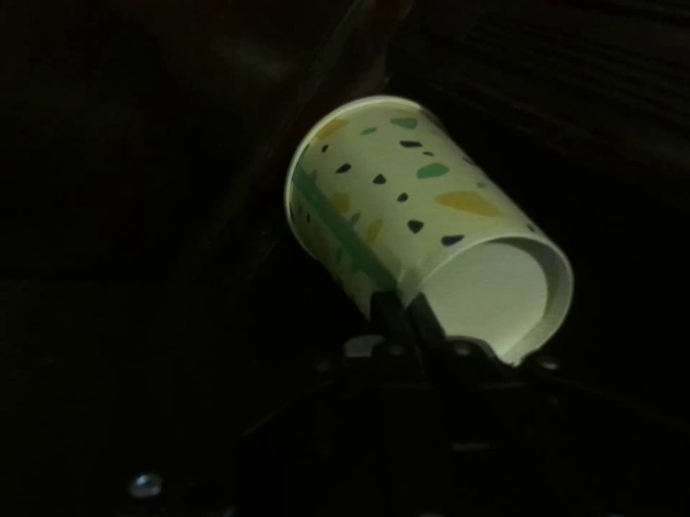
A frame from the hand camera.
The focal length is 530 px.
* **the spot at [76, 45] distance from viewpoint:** 0.19 m
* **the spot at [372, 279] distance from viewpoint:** 0.18 m
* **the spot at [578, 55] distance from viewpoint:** 0.18 m
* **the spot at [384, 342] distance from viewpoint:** 0.13 m
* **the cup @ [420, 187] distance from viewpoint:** 0.18 m
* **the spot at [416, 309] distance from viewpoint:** 0.15 m
